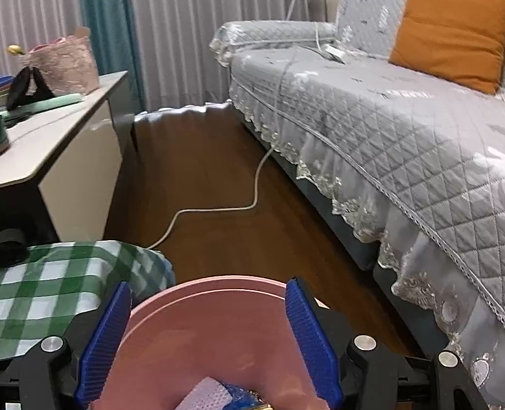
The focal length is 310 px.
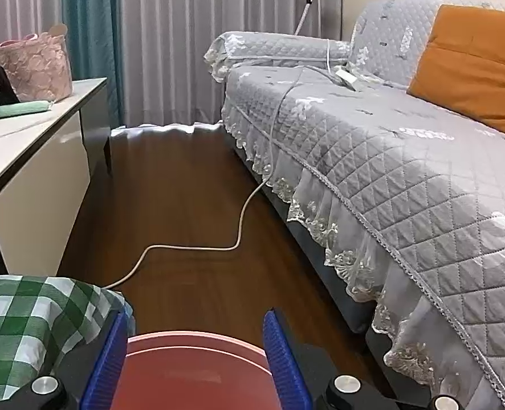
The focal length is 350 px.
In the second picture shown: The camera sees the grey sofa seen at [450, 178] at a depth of 38.8 cm.
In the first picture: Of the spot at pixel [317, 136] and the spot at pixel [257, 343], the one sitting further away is the spot at pixel [317, 136].
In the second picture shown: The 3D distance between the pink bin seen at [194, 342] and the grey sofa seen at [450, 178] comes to 35.4 cm.
